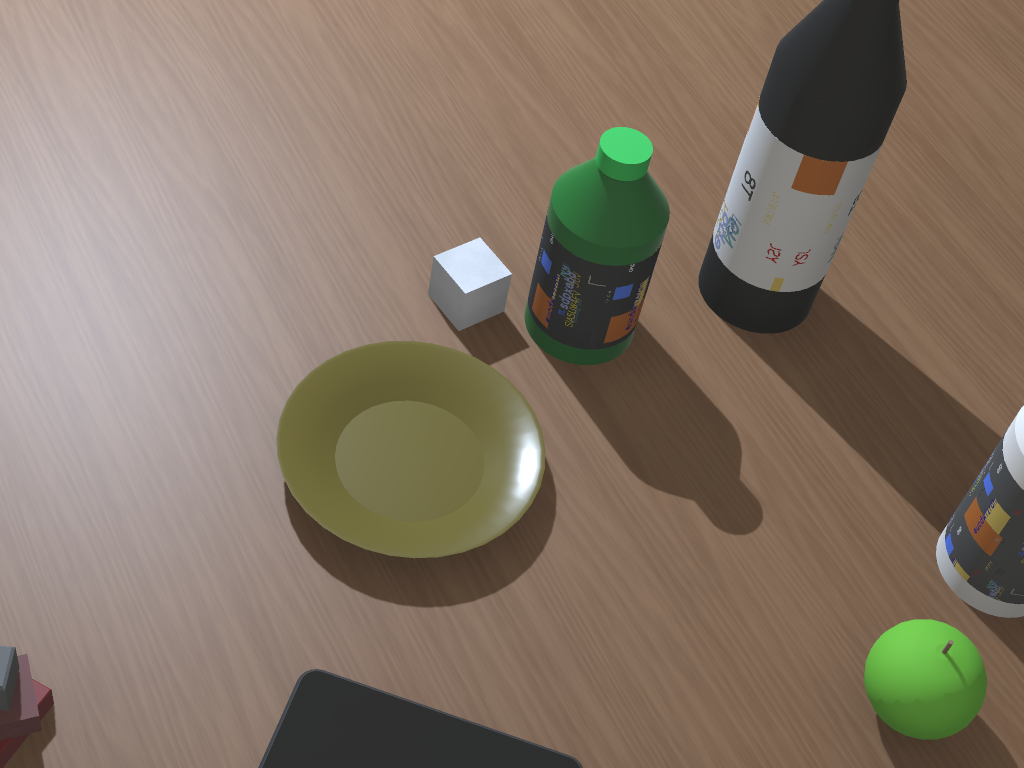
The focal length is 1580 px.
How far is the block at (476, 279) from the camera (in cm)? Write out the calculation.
Real size ≈ 5.1 cm
Edges: (432, 299), (505, 267)
Apparent size = √((505 - 432)² + (299 - 267)²) = 80 px
Depth = focal length · real size / apparent size = 1580 · 5.1 / 80 = 100.7 cm
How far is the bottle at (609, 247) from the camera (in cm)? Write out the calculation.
Real size ≈ 6.7 cm
Edges: (543, 232), (656, 258)
Apparent size = √((656 - 543)² + (258 - 232)²) = 116 px
Depth = focal length · real size / apparent size = 1580 · 6.7 / 116 = 91.3 cm
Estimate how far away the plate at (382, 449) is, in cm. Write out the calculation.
Real size ≈ 15.1 cm
Edges: (277, 449), (544, 449)
Apparent size = 544 - 277 = 267 px
Depth = focal length · real size / apparent size = 1580 · 15.1 / 267 = 89.4 cm
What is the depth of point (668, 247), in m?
1.05
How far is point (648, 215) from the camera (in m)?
0.89
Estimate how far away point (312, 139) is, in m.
1.06
